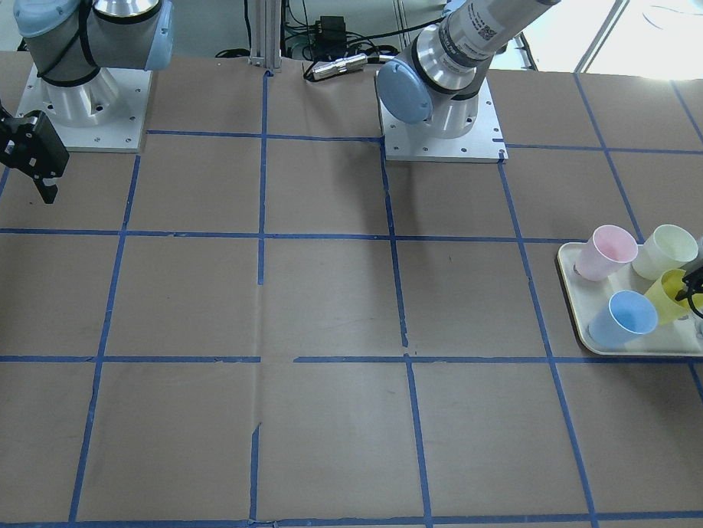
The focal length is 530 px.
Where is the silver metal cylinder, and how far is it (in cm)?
(325, 70), 116.8 cm
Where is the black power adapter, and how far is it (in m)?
(332, 26), 2.284 m
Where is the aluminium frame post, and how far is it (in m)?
(266, 52), 1.160 m
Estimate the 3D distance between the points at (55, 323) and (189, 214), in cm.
29.8
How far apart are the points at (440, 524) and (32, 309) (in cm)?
71.1
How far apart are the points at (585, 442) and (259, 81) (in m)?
0.927
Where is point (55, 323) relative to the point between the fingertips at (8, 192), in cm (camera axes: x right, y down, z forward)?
-9.4, 16.2, 31.0
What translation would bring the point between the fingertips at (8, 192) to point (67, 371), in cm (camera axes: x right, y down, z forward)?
-5.8, 23.3, 27.4
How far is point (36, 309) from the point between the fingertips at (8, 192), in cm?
37.1
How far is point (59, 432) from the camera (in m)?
0.782
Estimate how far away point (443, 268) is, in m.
0.952
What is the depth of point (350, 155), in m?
1.082
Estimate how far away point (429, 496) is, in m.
0.763
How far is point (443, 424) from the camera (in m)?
0.817
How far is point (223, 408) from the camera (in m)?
0.811
